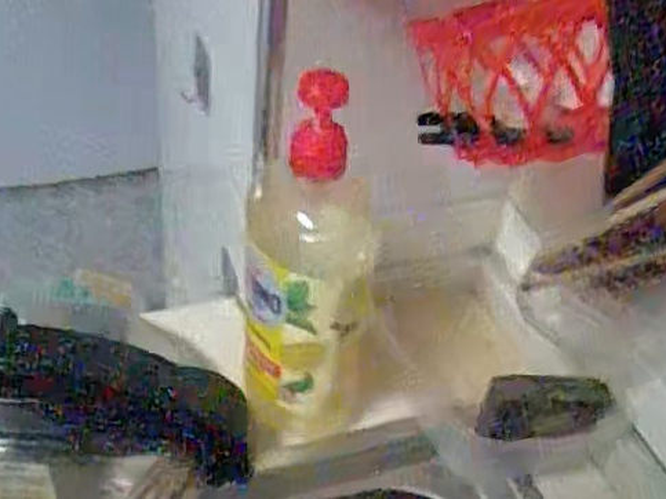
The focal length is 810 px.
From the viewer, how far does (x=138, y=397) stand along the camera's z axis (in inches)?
21.31

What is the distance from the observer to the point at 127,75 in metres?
0.441

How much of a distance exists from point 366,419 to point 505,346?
115 mm

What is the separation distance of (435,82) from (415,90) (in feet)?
0.043

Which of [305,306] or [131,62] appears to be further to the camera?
[305,306]

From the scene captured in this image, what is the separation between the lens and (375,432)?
597 mm

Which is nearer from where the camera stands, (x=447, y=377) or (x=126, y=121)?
(x=126, y=121)

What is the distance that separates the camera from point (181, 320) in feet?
2.322

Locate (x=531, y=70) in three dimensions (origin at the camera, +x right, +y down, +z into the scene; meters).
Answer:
(0.117, -0.105, 0.479)

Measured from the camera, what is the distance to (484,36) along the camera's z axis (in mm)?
441

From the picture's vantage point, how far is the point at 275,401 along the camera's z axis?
22.57 inches

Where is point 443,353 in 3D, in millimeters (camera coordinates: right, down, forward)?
(79, 75, 584)

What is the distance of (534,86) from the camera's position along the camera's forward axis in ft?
1.610

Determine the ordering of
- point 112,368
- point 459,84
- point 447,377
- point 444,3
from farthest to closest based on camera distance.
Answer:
point 447,377, point 112,368, point 459,84, point 444,3

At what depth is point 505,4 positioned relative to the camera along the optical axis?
414mm

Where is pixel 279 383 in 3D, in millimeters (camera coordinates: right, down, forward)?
(-38, 94, 566)

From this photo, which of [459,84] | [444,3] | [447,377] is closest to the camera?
[444,3]

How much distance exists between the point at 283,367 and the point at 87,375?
131 millimetres

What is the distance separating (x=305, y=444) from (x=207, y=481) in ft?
0.247

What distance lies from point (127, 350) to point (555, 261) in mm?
288

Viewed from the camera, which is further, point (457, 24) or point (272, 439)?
point (272, 439)

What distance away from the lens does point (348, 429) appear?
23.21 inches

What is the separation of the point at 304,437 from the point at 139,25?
32.5 cm
